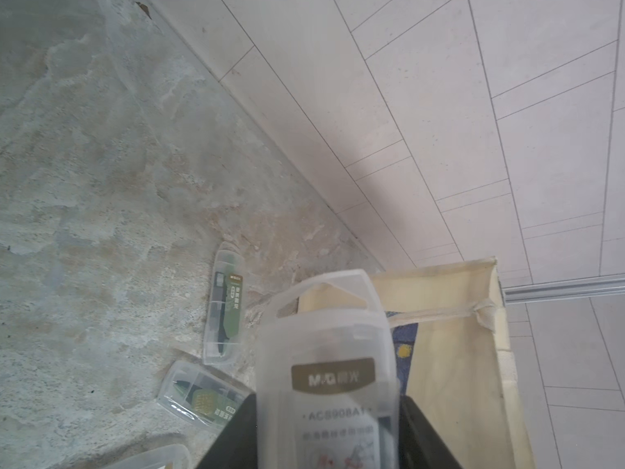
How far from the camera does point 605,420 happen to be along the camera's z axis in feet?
1.787

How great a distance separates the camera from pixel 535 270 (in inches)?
24.87

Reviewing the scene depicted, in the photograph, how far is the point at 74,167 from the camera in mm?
268

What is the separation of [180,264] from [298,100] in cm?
30.5

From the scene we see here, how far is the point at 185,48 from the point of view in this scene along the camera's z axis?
38.9cm

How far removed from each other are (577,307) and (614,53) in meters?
0.617

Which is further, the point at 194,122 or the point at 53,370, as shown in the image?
the point at 194,122

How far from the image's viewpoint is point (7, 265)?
0.727ft

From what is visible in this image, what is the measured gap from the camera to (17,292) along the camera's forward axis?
0.727 ft

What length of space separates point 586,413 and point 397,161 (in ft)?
2.251

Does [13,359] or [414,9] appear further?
[414,9]

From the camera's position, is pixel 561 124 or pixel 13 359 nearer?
pixel 13 359

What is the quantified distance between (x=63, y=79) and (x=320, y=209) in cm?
37.6

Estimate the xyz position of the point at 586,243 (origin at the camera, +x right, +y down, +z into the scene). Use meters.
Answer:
(0.573, 0.017, 0.538)

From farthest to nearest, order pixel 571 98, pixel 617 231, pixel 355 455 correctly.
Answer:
pixel 617 231, pixel 571 98, pixel 355 455

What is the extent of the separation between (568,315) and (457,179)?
533mm

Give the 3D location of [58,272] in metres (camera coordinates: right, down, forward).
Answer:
(-0.210, 0.030, 0.242)

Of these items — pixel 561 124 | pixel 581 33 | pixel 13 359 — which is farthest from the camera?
pixel 561 124

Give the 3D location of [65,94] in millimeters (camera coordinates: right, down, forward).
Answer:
(-227, -121, 275)

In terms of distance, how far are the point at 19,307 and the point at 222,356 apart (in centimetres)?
18.0

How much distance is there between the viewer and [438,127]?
43.8 cm

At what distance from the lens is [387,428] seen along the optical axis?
69 millimetres

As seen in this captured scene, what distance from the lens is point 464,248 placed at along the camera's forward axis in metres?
0.630
